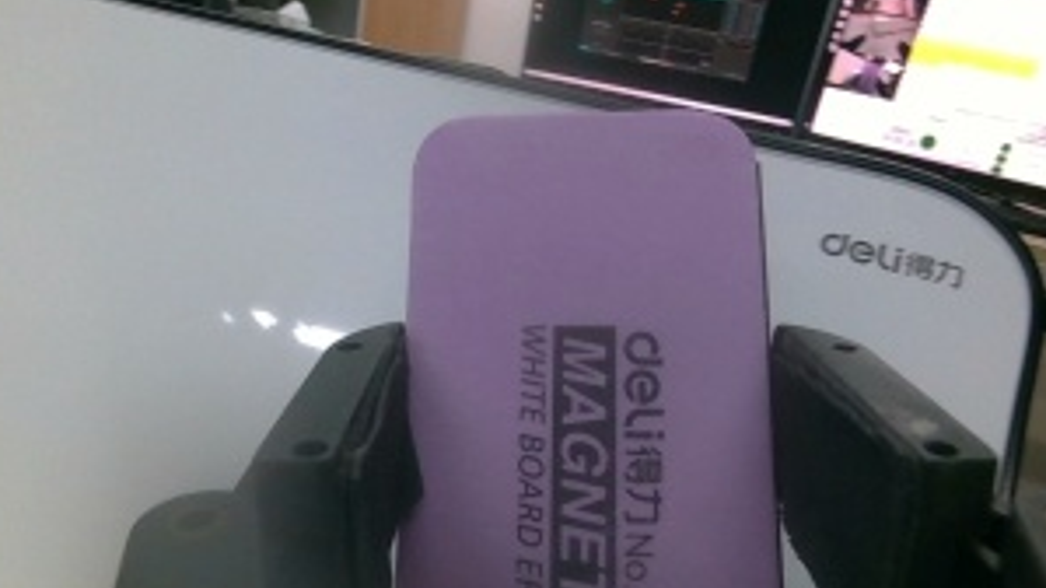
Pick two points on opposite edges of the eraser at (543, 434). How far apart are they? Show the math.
Physical size ~ 4.3 cm
Edge pixels: (414, 434), (767, 434)
Size in the image = 767 - 414 = 353 px
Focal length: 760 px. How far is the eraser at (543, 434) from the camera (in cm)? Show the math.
Distance from the camera = focal length * physical size / size in the image = 760 * 4.3 / 353 = 9.3 cm
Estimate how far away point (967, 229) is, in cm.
16.6
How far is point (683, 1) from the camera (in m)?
1.503
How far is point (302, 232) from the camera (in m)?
0.184
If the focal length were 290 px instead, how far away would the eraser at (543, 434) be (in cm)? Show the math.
Distance from the camera = focal length * physical size / size in the image = 290 * 4.3 / 353 = 3.5 cm
